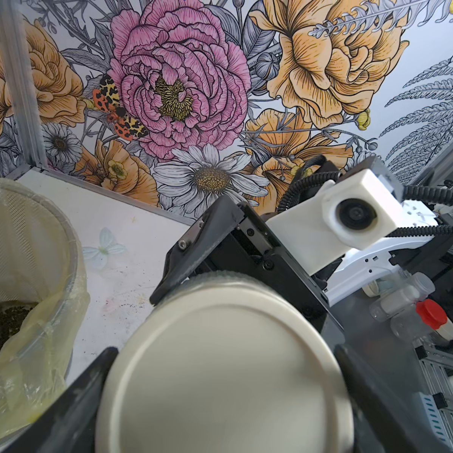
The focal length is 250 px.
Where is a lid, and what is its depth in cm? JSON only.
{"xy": [224, 378], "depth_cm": 8.2}
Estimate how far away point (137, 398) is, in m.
0.08
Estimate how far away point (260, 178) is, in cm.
72.8
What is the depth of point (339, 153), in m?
0.65
